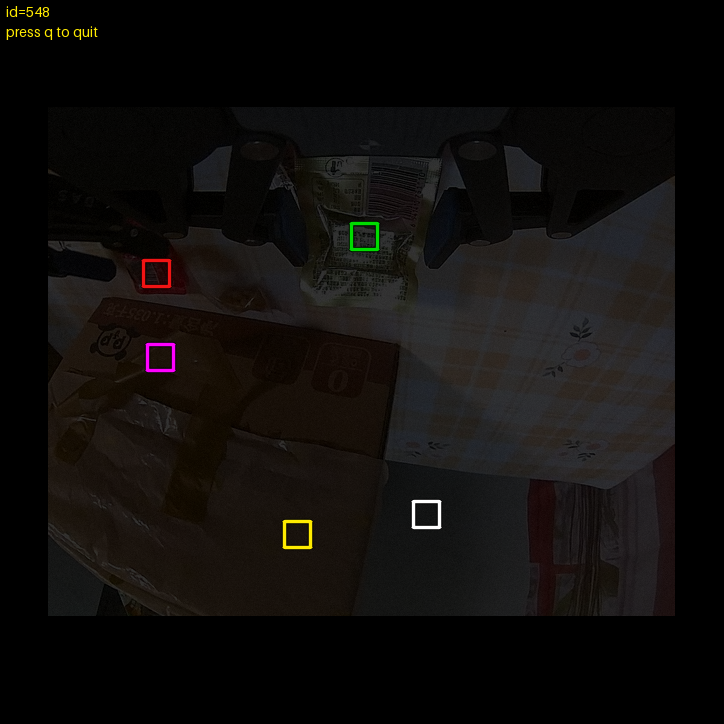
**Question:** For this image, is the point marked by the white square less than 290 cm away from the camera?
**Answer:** yep

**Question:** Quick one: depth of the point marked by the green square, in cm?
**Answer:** 14.1 cm

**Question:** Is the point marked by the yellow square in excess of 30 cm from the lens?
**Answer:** nope

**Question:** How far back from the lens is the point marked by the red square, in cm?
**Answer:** 25.0 cm

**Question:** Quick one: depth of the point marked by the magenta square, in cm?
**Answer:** 20.7 cm

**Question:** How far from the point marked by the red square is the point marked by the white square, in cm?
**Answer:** 126.8 cm

